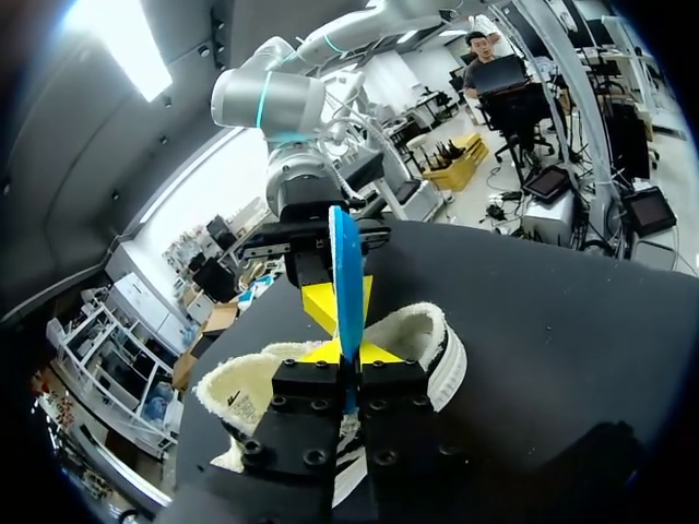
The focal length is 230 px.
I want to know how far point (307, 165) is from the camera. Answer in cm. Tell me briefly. The camera sees point (307, 165) at a depth of 25.6 cm.
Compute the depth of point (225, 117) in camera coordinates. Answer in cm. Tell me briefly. From the lens, point (225, 117) is about 25.4 cm away.
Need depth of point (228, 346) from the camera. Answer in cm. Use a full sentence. Seen from the camera, point (228, 346) lies at a depth of 47.2 cm.
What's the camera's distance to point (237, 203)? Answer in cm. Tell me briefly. The camera sees point (237, 203) at a depth of 409.7 cm.
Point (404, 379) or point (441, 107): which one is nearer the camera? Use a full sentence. When point (404, 379) and point (441, 107) are compared by distance to the camera, the closer is point (404, 379).
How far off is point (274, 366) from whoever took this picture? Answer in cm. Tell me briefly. Point (274, 366) has a depth from the camera of 14.2 cm.
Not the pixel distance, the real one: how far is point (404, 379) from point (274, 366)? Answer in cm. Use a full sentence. The direct distance between point (404, 379) and point (274, 366) works out to 10.4 cm.
